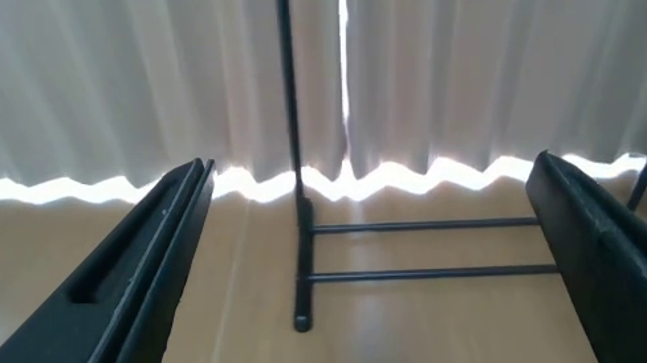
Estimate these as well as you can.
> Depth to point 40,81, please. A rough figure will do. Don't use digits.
One thousand ninety millimetres
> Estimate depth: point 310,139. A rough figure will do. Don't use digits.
One thousand one hundred seventy-five millimetres
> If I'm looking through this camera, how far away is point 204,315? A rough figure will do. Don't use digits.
Nine hundred twenty millimetres
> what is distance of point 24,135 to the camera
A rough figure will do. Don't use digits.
One thousand one hundred ninety-four millimetres
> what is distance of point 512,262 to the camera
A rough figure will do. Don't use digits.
Nine hundred eighty-six millimetres
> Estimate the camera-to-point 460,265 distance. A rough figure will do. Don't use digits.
Nine hundred ninety millimetres
